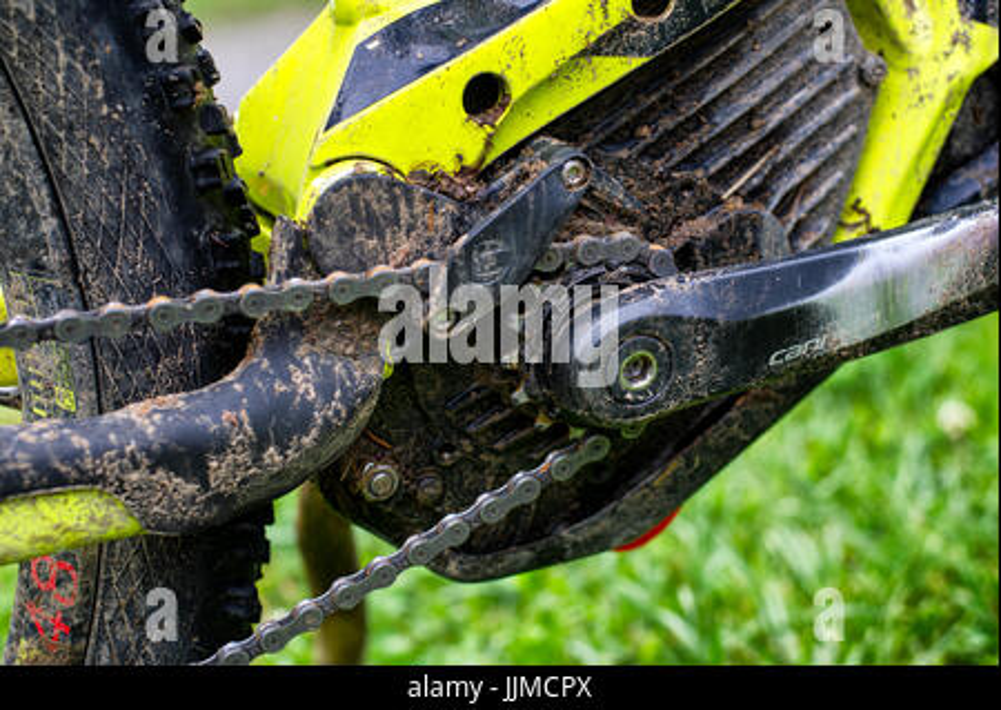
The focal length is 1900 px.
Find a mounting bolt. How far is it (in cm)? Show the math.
Position in the image: (641, 370)
Edge pixels: (630, 403), (652, 339)
Span in pixels = √((652 - 630)² + (403 - 339)²) = 68 px
Real span ≈ 1.8 cm
Distance from the camera = focal length × real span / span in pixels = 1900 × 1.8 / 68 = 50.3 cm
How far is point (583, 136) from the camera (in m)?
0.52
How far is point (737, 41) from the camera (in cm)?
53.9
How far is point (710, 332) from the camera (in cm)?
50.6
